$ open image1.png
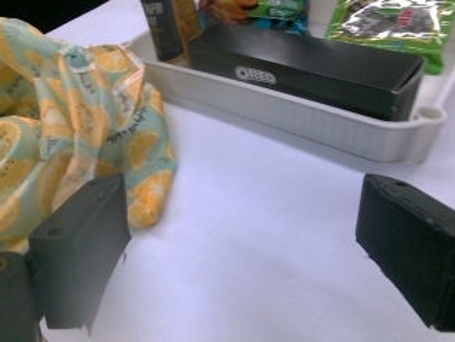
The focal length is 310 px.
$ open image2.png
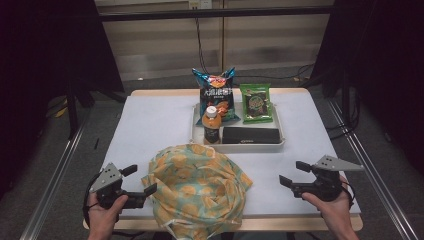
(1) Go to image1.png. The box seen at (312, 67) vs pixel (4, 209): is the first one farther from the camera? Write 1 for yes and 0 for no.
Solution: 1
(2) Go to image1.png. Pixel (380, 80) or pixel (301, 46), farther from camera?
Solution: Pixel (301, 46).
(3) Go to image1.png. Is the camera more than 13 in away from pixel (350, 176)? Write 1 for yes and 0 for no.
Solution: 0
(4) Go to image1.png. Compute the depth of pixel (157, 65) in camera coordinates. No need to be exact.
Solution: 12 in.
